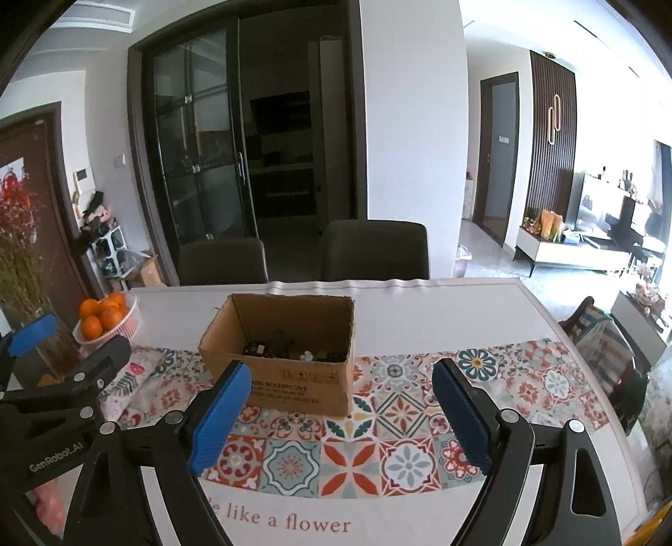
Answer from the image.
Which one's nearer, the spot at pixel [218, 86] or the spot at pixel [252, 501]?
The spot at pixel [252, 501] is the nearer one.

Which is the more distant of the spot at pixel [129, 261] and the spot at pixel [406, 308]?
That's the spot at pixel [129, 261].

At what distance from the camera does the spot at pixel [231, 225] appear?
I'd say 1678 millimeters.

